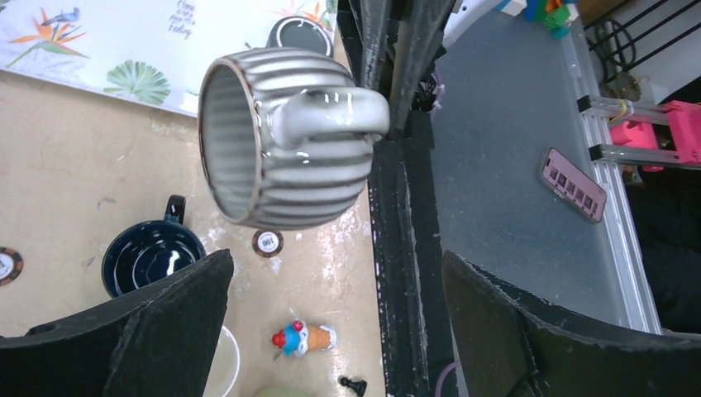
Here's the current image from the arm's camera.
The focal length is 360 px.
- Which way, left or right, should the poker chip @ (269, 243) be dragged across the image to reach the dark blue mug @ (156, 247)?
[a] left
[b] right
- a
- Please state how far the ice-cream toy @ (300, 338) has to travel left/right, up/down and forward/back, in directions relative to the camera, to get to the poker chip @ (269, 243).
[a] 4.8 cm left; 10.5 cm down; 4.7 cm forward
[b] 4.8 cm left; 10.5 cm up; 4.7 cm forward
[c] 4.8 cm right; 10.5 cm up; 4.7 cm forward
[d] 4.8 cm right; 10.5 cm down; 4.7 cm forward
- b
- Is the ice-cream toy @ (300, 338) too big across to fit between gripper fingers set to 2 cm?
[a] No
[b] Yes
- b
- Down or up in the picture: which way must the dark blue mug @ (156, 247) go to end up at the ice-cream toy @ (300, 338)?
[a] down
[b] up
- a
